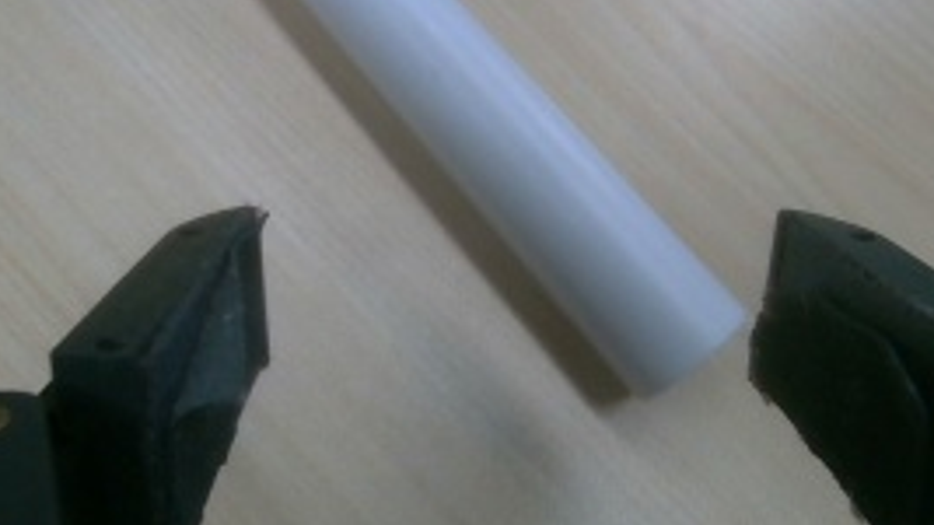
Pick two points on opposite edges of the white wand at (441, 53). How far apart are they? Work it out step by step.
True size ≈ 2.5 cm
Opposite edges: (387, 104), (477, 21)
Size in the image = √((477 - 387)² + (104 - 21)²) = 122 px
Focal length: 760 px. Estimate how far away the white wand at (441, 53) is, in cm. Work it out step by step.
Depth = focal length × true size / size in the image = 760 × 2.5 / 122 = 15.6 cm
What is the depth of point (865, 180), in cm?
19.0
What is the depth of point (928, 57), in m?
0.211
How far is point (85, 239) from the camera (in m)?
0.146
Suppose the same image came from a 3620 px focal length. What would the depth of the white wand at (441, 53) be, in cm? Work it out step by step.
Depth = focal length × true size / size in the image = 3620 × 2.5 / 122 = 74.2 cm
